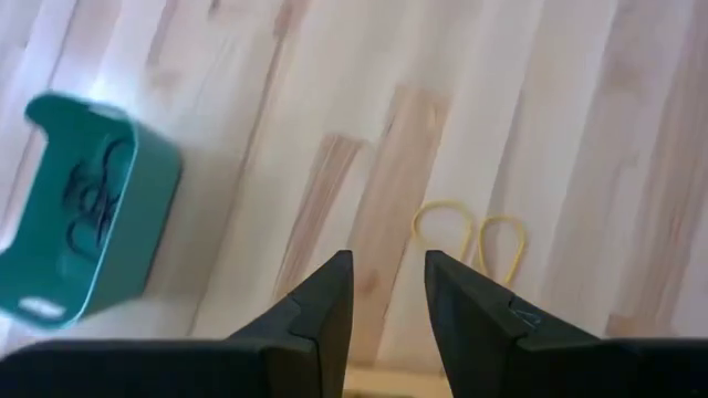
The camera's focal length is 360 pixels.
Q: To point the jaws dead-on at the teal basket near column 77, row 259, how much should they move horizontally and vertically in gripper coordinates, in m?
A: left 0.243 meters and down 0.090 meters
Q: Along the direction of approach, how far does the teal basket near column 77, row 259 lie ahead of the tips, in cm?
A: 16.4 centimeters
